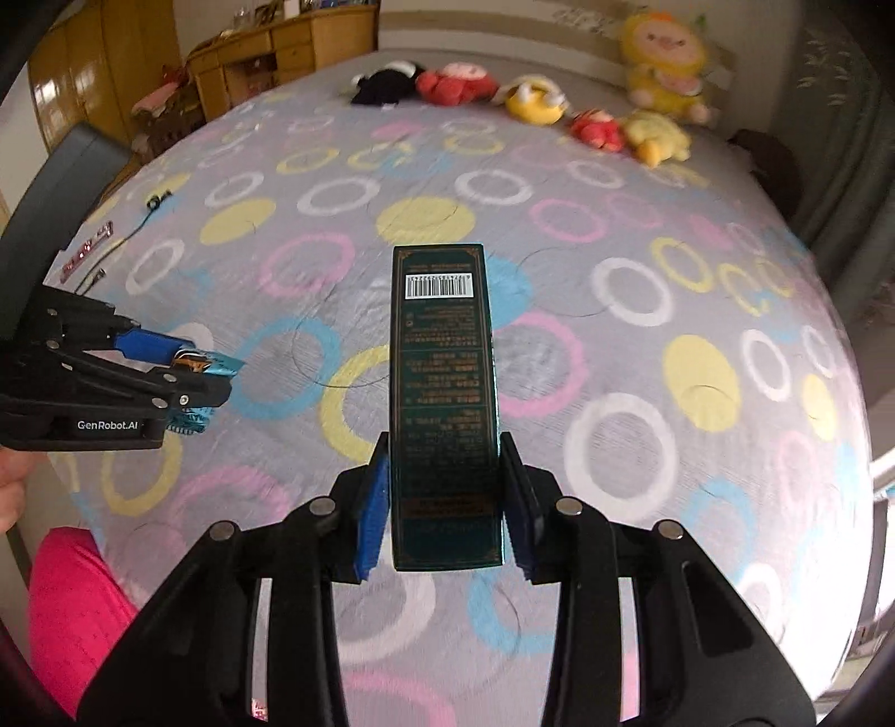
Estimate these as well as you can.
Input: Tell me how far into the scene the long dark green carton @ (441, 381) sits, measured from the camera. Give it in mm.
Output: Approx. 111 mm.
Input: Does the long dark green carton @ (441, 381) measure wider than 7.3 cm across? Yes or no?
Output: No.
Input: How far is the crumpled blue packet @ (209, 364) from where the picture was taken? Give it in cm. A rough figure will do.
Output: Approx. 15 cm.
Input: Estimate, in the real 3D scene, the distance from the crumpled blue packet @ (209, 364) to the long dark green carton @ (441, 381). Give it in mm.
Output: Approx. 133 mm.
